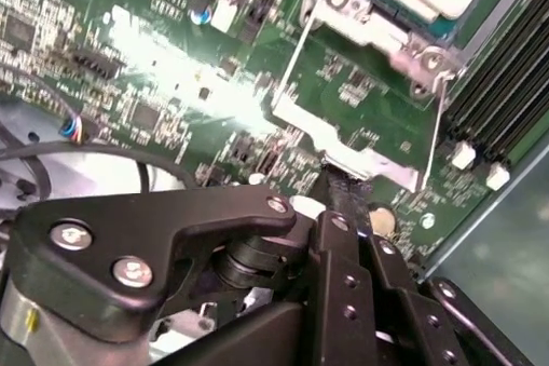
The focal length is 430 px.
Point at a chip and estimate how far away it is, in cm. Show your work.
Pixel: (19, 32)
Endpoints: (5, 28), (33, 38)
Span in pixels = √((33 - 5)² + (38 - 28)²) = 30 px
True span ≈ 1.2 cm
Distance from the camera = focal length × true span / span in pixels = 430 × 1.2 / 30 = 17.2 cm
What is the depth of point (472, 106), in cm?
18.9
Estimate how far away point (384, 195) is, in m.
0.217
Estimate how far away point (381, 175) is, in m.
0.210
